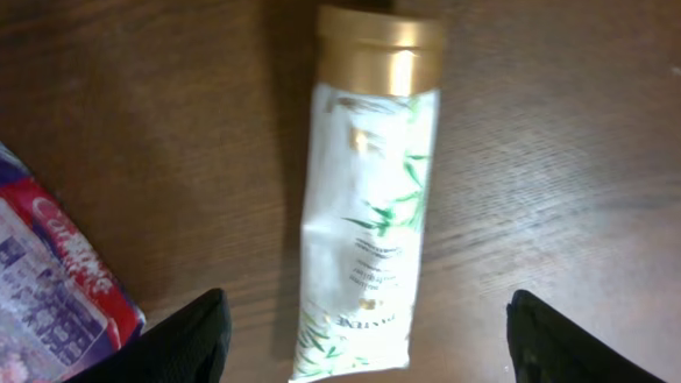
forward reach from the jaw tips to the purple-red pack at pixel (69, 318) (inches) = 1.9
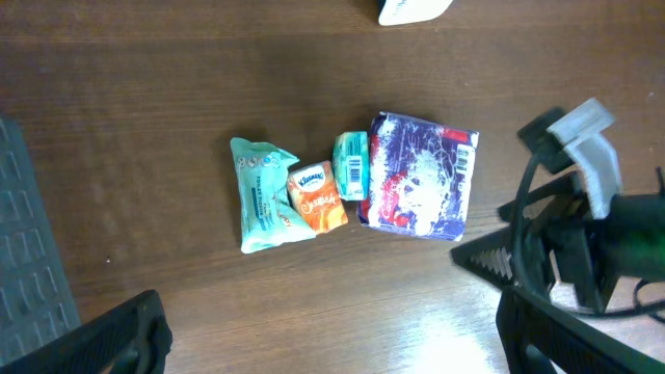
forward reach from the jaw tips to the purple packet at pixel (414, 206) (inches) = 9.9
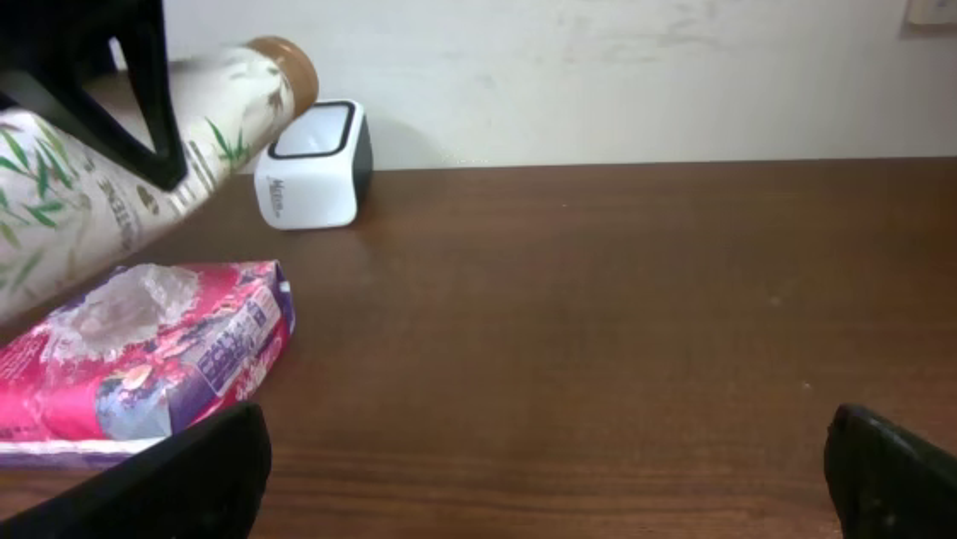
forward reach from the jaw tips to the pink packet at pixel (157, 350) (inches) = 6.4
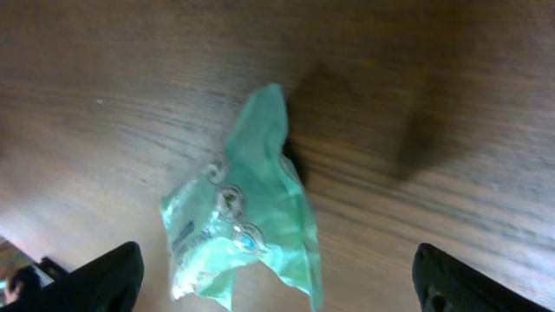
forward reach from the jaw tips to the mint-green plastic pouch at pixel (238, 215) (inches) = 0.4
